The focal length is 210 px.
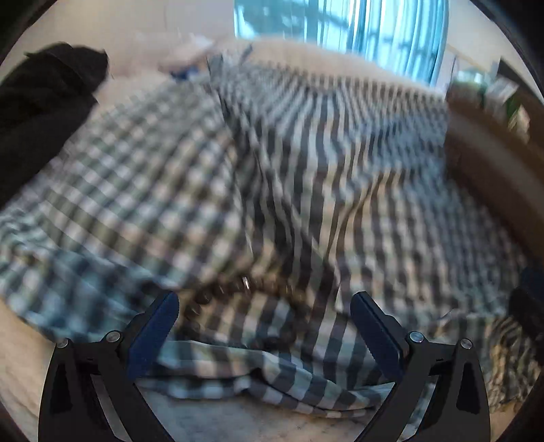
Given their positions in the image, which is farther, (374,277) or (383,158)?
(383,158)

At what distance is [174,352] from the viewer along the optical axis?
8.8 cm

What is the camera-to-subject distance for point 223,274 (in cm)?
12.8

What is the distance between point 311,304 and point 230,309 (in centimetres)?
5.8

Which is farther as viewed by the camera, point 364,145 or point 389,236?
point 364,145

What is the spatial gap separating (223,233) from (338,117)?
0.242m

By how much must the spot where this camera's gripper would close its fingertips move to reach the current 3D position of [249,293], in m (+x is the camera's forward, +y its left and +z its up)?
(0.014, 0.010, -0.008)

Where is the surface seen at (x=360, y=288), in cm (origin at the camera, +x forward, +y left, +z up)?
(14.6, -7.5, -4.3)

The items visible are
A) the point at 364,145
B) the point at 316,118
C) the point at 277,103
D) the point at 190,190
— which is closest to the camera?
the point at 190,190

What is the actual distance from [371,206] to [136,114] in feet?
0.784

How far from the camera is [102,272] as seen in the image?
0.087m

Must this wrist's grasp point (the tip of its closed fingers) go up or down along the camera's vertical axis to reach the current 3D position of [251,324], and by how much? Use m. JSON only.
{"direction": "down", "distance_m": 0.031}

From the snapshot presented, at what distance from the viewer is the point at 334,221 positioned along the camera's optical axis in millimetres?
154

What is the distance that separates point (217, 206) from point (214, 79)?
0.919 ft

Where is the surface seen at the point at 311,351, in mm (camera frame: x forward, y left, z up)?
(128, -34, -83)

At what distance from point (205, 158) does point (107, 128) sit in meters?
0.100

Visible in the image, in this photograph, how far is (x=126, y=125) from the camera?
138mm

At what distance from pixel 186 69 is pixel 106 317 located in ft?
1.753

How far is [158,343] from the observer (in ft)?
0.248

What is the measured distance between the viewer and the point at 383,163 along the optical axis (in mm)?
213

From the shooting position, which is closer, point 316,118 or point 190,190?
point 190,190

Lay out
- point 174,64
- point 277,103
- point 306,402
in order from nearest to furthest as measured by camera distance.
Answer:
point 306,402 < point 277,103 < point 174,64

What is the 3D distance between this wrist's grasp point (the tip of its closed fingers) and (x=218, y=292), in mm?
29

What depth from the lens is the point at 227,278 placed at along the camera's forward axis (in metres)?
0.132

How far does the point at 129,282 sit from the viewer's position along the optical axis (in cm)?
9.6

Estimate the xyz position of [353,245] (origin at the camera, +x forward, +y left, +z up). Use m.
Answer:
(0.167, -0.077, -0.011)

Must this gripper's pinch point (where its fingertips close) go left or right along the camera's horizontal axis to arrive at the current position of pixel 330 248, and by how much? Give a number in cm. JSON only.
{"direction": "right", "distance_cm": 5.2}
